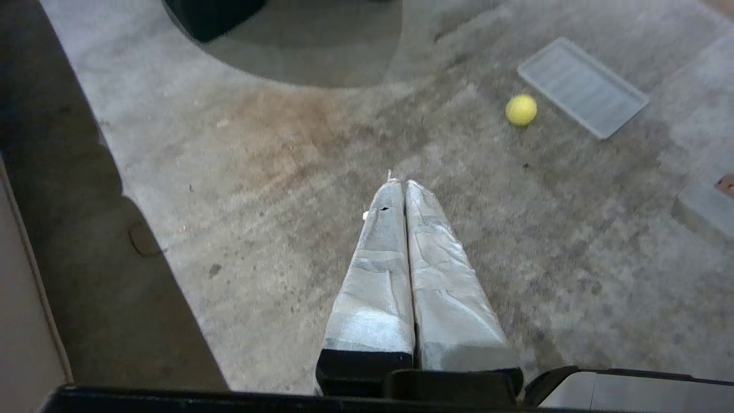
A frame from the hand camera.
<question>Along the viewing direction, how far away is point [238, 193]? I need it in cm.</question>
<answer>76.7 cm</answer>
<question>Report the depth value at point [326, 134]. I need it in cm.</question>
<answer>82.9 cm</answer>
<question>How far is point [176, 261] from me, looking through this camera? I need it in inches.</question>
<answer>27.8 in</answer>
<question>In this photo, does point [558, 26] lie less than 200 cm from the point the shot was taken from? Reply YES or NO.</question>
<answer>YES</answer>
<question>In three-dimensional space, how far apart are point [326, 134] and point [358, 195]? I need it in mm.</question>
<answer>169 mm</answer>
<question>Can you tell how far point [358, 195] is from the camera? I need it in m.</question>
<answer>0.767 m</answer>
